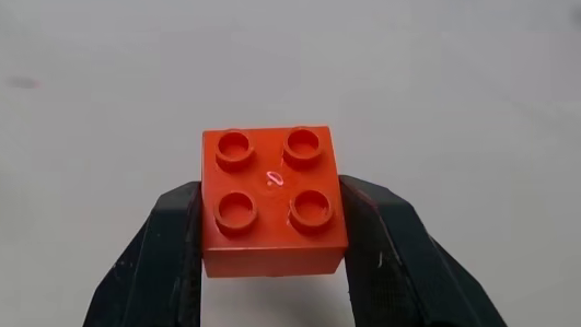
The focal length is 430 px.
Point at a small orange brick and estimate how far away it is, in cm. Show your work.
Position in the image: (271, 202)
Edge pixels: (271, 128), (276, 276)
Span in the image = sqrt((276 - 271)**2 + (276 - 128)**2) = 148 px
Actual span ~ 3.3 cm
Distance from the camera = focal length * actual span / span in the image = 430 * 3.3 / 148 = 9.6 cm
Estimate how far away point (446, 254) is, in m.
0.07
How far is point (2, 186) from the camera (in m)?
0.15
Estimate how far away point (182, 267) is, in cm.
6.7
